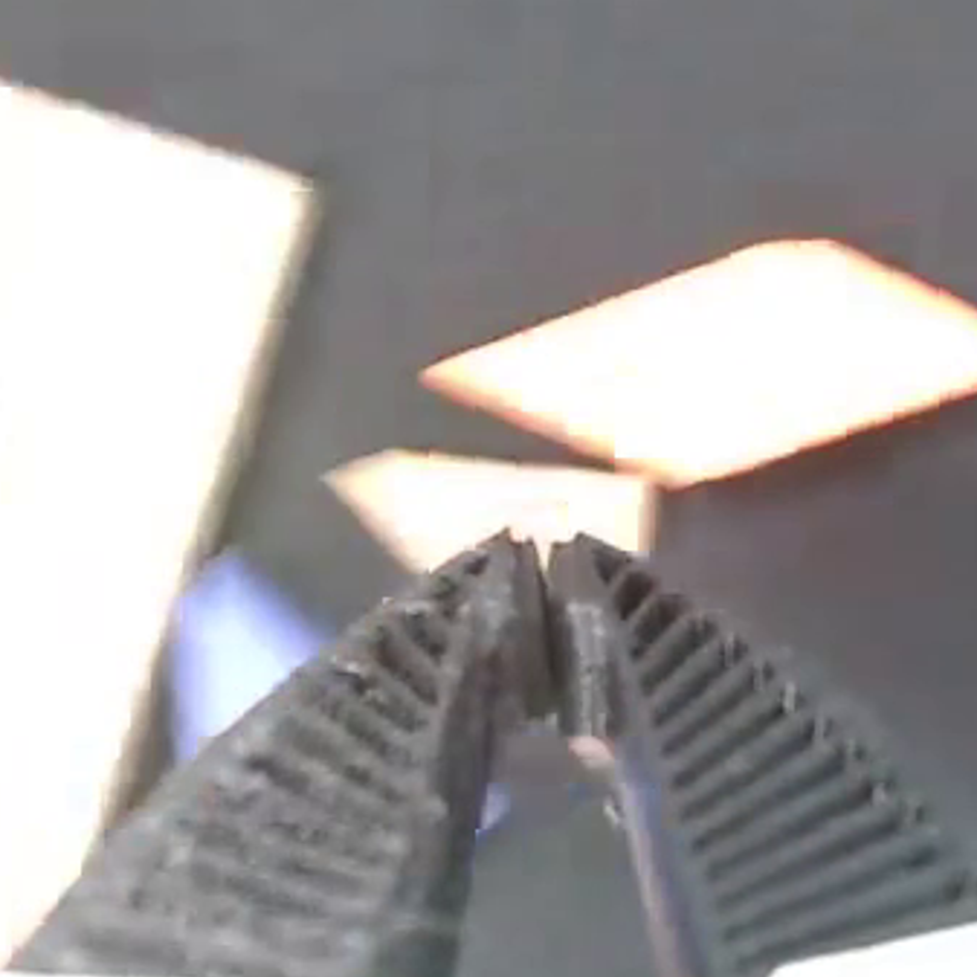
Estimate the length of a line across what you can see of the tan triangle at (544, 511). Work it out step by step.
Real size ≈ 4.0 cm
Opposite edges: (352, 511), (656, 511)
Apparent size = 656 - 352 = 304 px
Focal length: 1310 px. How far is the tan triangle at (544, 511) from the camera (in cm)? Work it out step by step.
Distance from the camera = focal length × real size / apparent size = 1310 × 4.0 / 304 = 17.2 cm
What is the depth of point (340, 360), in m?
0.176
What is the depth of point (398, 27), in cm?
18.0
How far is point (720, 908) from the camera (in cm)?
8.4
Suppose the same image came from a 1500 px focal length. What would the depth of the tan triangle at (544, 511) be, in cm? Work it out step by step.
Distance from the camera = focal length × real size / apparent size = 1500 × 4.0 / 304 = 19.7 cm
